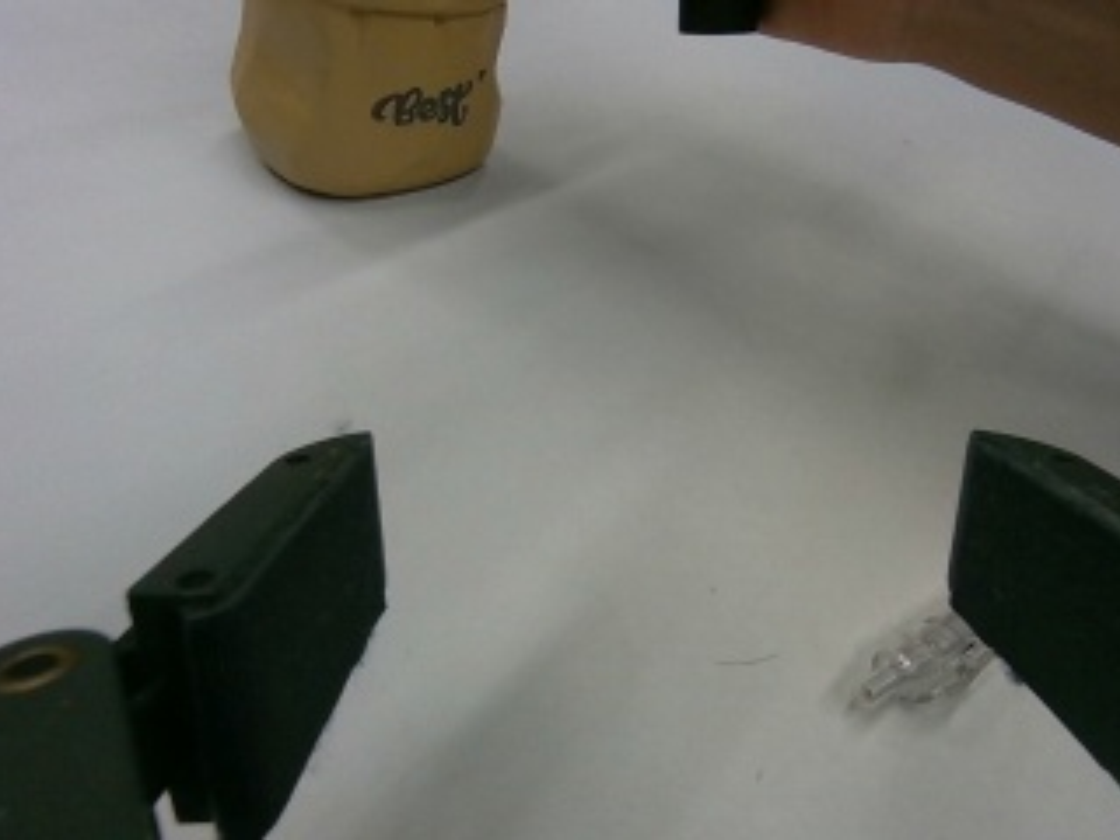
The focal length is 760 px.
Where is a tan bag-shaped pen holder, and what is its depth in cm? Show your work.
Pixel: (365, 75)
Opposite edges: (236, 98), (498, 98)
Size in the image = 498 - 236 = 262 px
Physical size ≈ 7.9 cm
Distance from the camera = focal length × physical size / size in the image = 760 × 7.9 / 262 = 22.9 cm
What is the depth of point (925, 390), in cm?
24.1
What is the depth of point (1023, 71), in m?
0.21
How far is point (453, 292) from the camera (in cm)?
22.2
